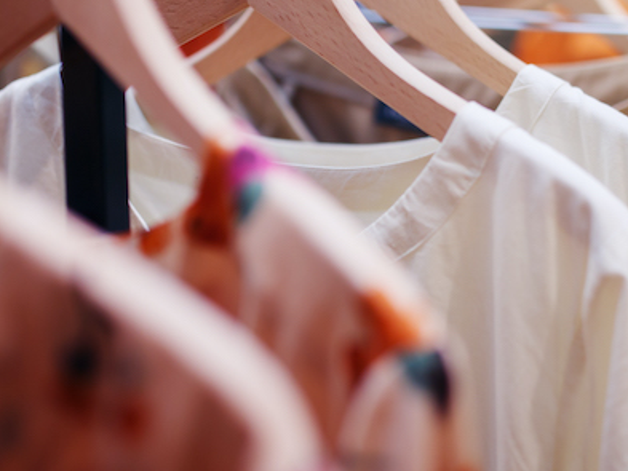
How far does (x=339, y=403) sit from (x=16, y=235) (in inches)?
4.1

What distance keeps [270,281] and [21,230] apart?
7 cm

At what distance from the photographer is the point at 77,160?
16.4 inches

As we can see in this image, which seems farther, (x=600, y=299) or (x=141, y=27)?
(x=600, y=299)

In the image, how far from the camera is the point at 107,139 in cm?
41

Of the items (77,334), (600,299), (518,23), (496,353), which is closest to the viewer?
(77,334)

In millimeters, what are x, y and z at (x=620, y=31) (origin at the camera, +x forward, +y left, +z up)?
(690, -275, 183)

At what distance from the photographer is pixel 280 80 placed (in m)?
0.87

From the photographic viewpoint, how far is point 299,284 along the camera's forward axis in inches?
9.2

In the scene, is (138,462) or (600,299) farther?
(600,299)

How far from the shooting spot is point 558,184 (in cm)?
36

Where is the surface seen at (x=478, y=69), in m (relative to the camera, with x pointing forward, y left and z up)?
(0.48, -0.10, 0.10)

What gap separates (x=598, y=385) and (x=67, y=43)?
1.00ft

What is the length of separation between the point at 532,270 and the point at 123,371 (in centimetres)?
24

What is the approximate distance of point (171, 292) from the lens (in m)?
0.21

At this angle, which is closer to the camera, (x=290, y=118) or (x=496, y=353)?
(x=496, y=353)

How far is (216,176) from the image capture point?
258 millimetres

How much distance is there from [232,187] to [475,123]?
0.18m

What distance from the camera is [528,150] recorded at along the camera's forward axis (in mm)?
372

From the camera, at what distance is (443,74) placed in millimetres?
659

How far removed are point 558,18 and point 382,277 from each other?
0.63 metres

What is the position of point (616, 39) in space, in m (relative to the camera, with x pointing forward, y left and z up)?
(0.85, -0.33, 0.22)

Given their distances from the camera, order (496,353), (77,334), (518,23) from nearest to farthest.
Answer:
(77,334)
(496,353)
(518,23)
